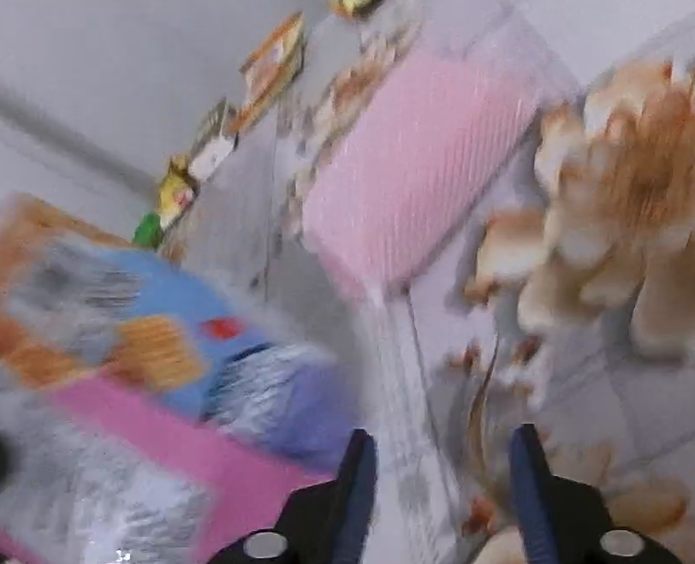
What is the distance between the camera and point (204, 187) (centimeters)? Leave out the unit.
50.2
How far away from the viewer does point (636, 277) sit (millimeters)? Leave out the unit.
130
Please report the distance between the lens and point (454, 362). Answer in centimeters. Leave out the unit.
17.3
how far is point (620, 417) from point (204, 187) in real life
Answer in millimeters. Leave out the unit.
456
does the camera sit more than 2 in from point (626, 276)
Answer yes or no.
yes
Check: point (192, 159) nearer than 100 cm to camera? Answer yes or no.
yes
